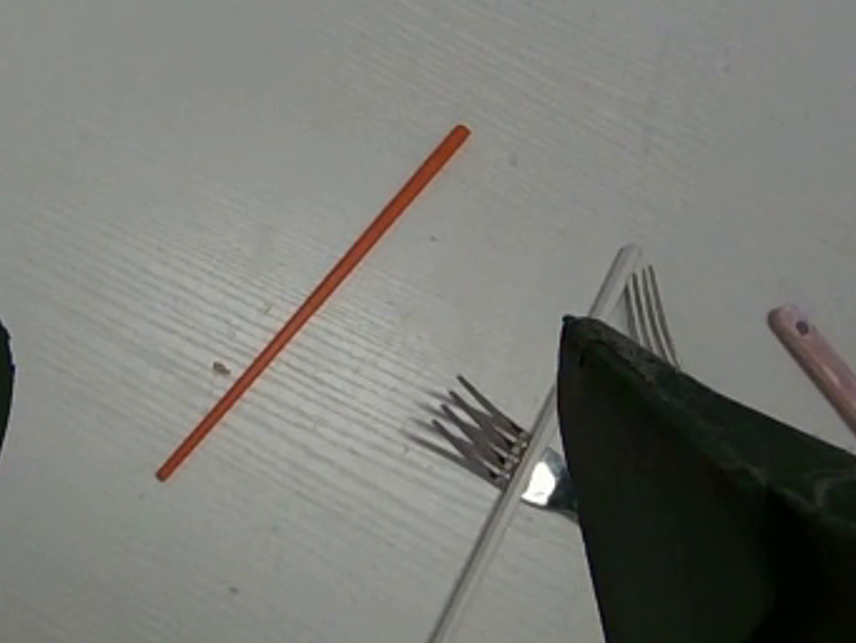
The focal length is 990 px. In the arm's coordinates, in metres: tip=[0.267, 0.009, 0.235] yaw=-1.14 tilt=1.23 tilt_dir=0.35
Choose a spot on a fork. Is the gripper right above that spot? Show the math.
Fork: pixel (485, 428)
Where the gripper would land: (170, 474)
Gap right in the image ≈ 0.121 m
Gap up in the image ≈ 0.021 m
Image right, in the arm's axes = (cos(yaw), sin(yaw)) = (cos(-1.14), sin(-1.14)) = (0.418, -0.909)
Image up, in the arm's axes = (-sin(yaw), cos(yaw)) = (0.909, 0.418)
Move = gap right * image right + gap up * image up = 0.121 * (0.418, -0.909) + 0.021 * (0.909, 0.418) = (0.070, -0.101) m
New position = tip + move = (0.267, 0.009) + (0.070, -0.101) = (0.337, -0.092) m
Length of the move = sqrt(0.070^2 + (-0.101)^2) = 0.123 m
Lined up (within 0.02 m)? 0.123 >= 0.02, so no
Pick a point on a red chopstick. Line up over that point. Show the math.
Red chopstick: pixel (315, 300)
Where the gripper would land: (170, 474)
Gap right in the image ≈ 0.053 m
Gap up in the image ≈ 0.067 m
Image right, in the arm's axes = (cos(yaw), sin(yaw)) = (cos(-1.14), sin(-1.14)) = (0.418, -0.909)
Image up, in the arm's axes = (-sin(yaw), cos(yaw)) = (0.909, 0.418)
Move = gap right * image right + gap up * image up = 0.053 * (0.418, -0.909) + 0.067 * (0.909, 0.418) = (0.083, -0.020) m
New position = tip + move = (0.267, 0.009) + (0.083, -0.020) = (0.350, -0.011) m
Length of the move = sqrt(0.083^2 + (-0.020)^2) = 0.085 m
Lined up already (within 0.02 m)? 0.085 >= 0.02, so no
